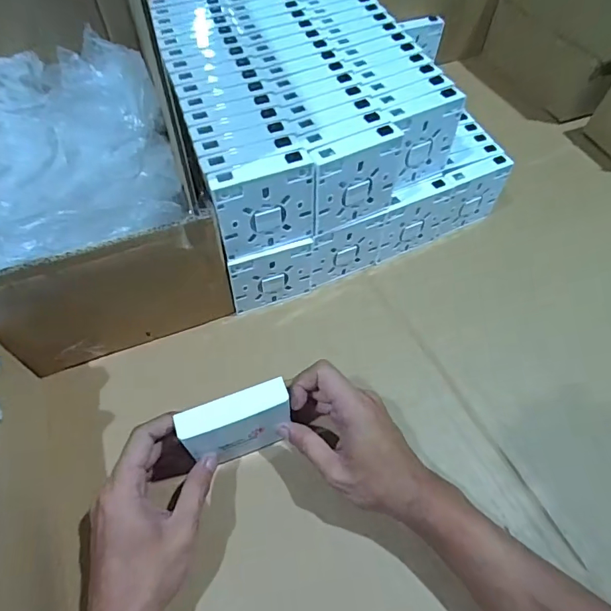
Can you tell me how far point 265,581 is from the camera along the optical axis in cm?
34.2

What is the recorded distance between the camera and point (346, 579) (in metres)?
0.341

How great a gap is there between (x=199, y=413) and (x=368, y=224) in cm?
25.4

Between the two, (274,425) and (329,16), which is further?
(329,16)

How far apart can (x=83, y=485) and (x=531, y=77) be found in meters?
0.835

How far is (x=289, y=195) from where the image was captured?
36.9 centimetres

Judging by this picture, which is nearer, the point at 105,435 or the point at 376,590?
the point at 376,590

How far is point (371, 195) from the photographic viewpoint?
1.371 feet

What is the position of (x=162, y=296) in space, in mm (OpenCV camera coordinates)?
(-133, -8, 403)

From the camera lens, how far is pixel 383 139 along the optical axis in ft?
1.214

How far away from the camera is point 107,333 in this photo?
1.365 feet

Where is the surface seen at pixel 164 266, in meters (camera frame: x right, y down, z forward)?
(-0.121, -0.034, 0.370)

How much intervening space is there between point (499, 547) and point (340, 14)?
53.4 cm

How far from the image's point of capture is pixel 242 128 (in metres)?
0.374

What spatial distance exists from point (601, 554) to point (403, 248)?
342 mm

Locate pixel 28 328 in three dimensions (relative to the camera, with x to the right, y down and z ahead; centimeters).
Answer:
(-23.5, 1.9, 36.6)

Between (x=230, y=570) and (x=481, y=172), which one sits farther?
(x=481, y=172)

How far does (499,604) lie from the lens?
0.292 meters

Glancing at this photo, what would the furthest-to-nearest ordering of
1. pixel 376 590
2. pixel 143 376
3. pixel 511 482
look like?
pixel 143 376
pixel 511 482
pixel 376 590

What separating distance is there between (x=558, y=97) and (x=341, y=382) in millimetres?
623

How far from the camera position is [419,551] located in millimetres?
348

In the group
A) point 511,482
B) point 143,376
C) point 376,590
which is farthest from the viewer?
point 143,376

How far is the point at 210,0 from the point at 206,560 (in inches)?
22.40
